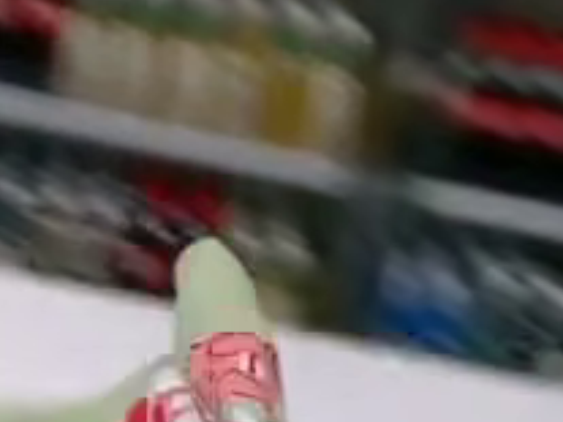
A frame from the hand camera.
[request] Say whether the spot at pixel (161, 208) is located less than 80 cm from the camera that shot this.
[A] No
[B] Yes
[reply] A
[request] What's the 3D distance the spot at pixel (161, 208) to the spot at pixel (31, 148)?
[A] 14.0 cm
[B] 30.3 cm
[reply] B
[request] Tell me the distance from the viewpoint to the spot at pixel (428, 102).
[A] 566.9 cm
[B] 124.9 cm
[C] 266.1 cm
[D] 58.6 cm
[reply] B
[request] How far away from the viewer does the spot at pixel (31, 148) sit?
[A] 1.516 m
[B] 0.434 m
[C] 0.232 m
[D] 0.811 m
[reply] A
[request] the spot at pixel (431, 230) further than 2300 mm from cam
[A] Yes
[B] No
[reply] B
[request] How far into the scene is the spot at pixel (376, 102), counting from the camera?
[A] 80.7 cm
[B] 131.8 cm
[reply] B
